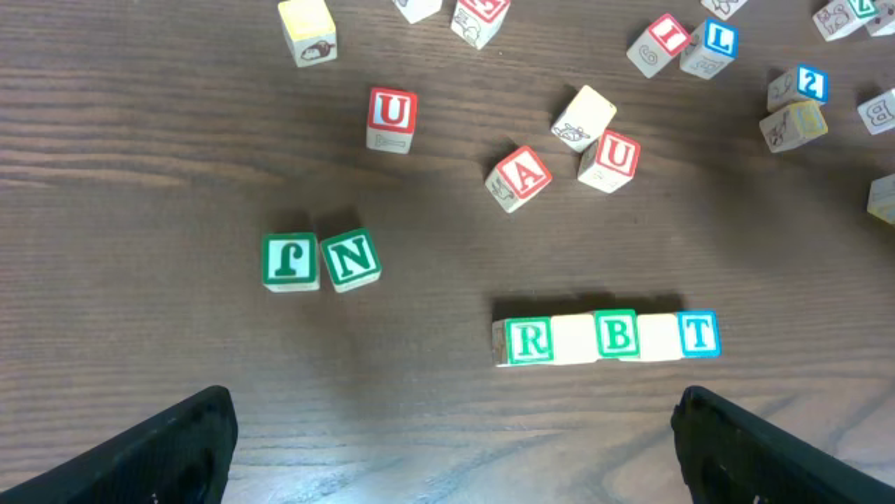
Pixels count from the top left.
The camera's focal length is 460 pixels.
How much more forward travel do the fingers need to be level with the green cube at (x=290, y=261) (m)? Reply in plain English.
Still 0.162 m.
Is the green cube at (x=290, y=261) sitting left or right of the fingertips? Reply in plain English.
My answer: left.
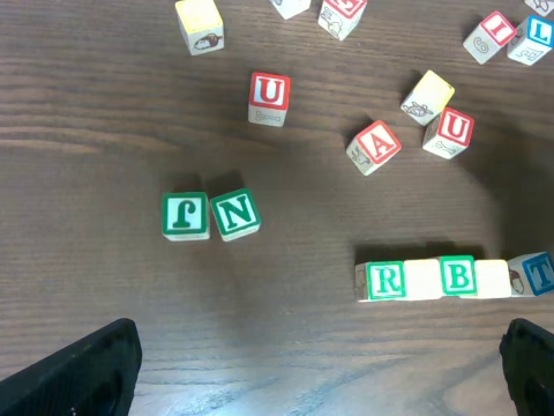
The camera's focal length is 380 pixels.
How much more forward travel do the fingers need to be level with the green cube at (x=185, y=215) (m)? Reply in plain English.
Still 0.162 m.
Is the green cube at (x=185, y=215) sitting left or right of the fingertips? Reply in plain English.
My answer: left.
